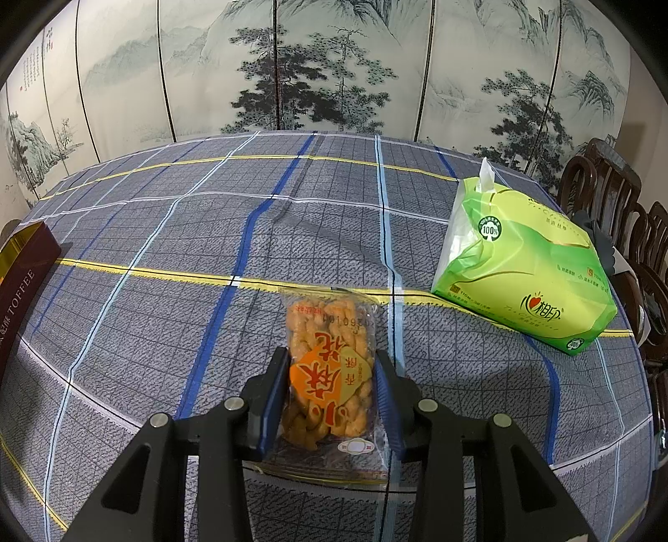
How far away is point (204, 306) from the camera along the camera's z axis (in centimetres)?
14.6

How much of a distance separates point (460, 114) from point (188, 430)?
103.2cm

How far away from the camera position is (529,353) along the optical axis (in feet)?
0.396

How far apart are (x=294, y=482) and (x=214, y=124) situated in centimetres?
106.3

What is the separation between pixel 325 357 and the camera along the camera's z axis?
0.104 meters

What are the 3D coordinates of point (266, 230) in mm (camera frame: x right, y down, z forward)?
(-48, -44, 190)

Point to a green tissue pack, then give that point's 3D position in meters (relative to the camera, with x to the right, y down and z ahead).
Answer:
(526, 267), at (0.110, -0.012, 0.112)

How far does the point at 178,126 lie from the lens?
0.767 meters

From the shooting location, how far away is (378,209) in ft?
0.718

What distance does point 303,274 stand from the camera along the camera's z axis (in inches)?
6.38

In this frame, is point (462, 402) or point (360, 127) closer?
point (462, 402)

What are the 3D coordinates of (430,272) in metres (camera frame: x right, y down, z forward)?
(0.071, -0.011, 0.171)

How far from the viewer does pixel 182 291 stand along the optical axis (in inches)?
6.03

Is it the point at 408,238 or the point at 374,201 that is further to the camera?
the point at 374,201

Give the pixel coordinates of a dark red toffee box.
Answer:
(21, 284)

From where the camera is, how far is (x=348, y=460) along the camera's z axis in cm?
8.9

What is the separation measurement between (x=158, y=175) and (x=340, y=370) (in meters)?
0.372

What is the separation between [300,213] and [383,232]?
0.233 ft

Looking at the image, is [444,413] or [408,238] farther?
[408,238]
